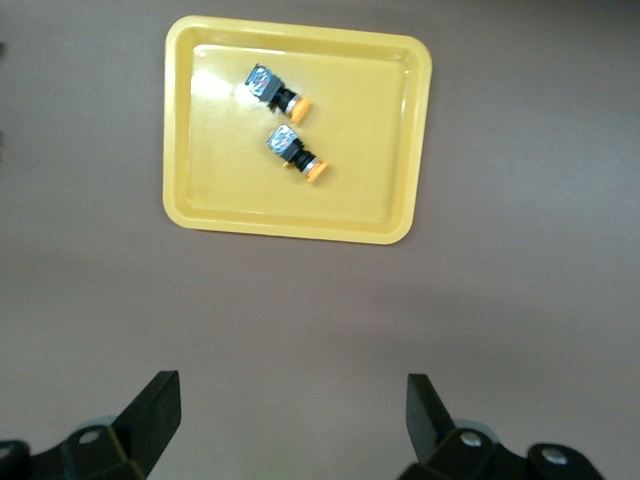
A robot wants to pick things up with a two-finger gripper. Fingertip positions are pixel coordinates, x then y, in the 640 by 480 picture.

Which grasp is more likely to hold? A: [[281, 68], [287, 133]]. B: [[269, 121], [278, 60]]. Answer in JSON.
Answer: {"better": "B", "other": "blocked"}

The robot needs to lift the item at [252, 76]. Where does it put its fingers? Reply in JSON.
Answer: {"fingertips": [[265, 116], [290, 78]]}

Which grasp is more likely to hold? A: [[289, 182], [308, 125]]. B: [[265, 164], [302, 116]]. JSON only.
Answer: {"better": "A", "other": "blocked"}

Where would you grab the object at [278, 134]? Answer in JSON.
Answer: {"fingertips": [[283, 169], [311, 140]]}

